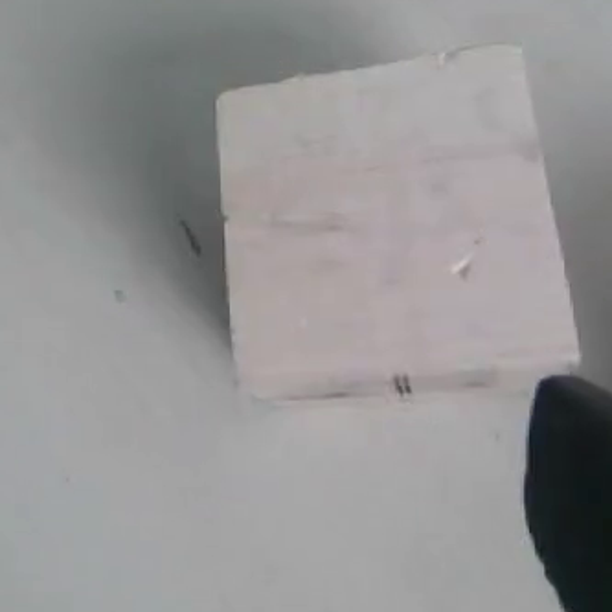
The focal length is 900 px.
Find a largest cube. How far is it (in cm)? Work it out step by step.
Location: (397, 258)
Edges: (360, 71), (414, 393)
Size in pixels = sqrt((414 - 360)^2 + (393 - 71)^2) = 326 px
Physical size: about 8.4 cm
Distance from the camera = focal length * physical size / size in pixels = 900 * 8.4 / 326 = 23.2 cm
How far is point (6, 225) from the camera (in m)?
0.336
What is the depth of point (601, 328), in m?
0.278
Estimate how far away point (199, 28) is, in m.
0.343
